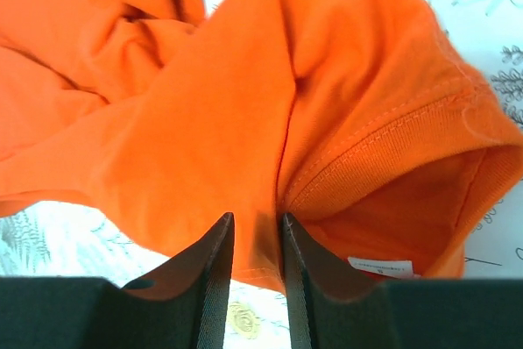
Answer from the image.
<question>Would the gripper's fingertips pass the orange fabric at (321,101) on a forward move of 1 in?
[A] Yes
[B] No</question>
<answer>[B]</answer>
<question>Is the small white label at (399,269) farther from the gripper's fingertips than 5 in, taking the shortest straight path?
[A] No
[B] Yes</question>
<answer>[A]</answer>
<question>What horizontal direction in the frame should the orange fabric at (321,101) be shifted so that it lines up with the gripper?
[A] left
[B] right</question>
<answer>[A]</answer>
